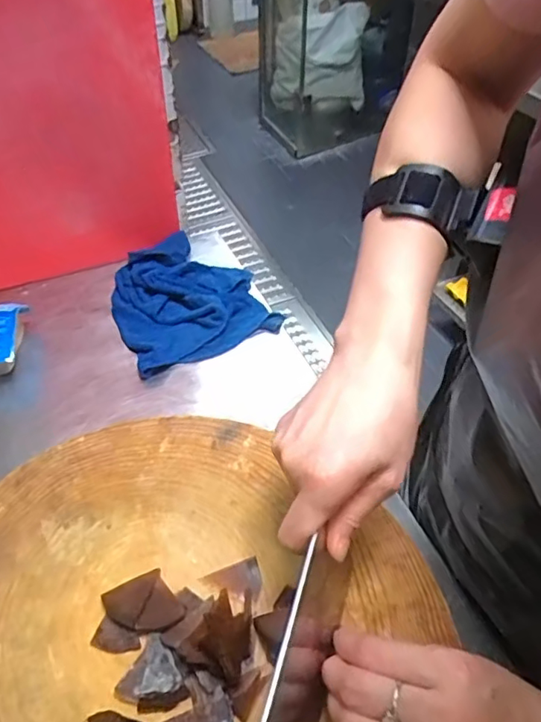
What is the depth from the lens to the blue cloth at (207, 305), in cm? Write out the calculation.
Opposite edges: (116, 325), (251, 273)
Physical size across the view ≈ 18.8 cm
Size in the image = √((251 - 116)² + (325 - 273)²) = 145 px
Focal length ≈ 550 px
Depth = focal length × physical size / size in the image = 550 × 18.8 / 145 = 71.3 cm
